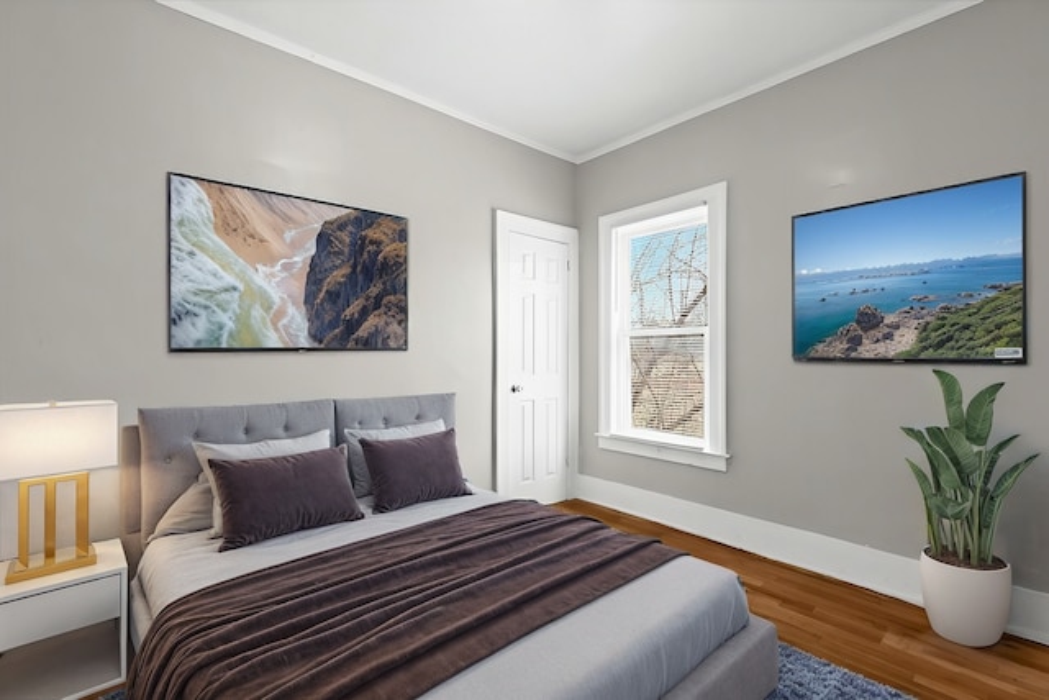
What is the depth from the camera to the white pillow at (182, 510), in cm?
222.1
